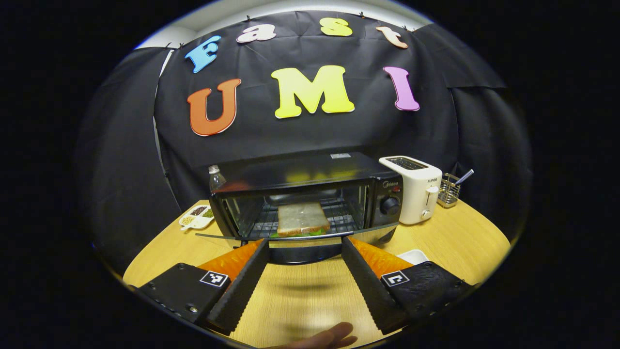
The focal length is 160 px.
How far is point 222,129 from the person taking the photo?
0.57m

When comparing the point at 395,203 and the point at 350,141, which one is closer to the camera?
the point at 395,203

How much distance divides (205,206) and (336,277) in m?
0.55

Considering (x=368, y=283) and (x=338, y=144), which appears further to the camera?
(x=338, y=144)

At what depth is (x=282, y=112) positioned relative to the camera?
1.888ft

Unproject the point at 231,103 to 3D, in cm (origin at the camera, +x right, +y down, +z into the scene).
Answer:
(-33.4, -37.3, 54.9)

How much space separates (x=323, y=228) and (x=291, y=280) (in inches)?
5.34

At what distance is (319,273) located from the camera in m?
0.24

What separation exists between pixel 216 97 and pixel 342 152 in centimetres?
64.5

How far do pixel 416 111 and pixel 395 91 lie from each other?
148 millimetres

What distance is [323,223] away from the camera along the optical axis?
0.913ft

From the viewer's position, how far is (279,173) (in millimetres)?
280

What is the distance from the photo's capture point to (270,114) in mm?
572

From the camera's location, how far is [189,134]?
21.93 inches

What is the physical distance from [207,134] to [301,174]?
0.59m

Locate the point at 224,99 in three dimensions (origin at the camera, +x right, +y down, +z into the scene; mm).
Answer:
(-373, -404, 540)

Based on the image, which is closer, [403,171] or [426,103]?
[403,171]

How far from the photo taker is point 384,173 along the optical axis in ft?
0.71

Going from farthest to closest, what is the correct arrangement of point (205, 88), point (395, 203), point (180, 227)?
point (205, 88) → point (180, 227) → point (395, 203)

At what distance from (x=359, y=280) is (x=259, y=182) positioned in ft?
0.69

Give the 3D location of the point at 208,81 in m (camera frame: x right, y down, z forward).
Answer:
(-0.492, -0.542, 0.499)

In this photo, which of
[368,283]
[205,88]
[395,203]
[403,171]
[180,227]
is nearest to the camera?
[368,283]

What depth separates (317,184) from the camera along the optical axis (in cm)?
21.2
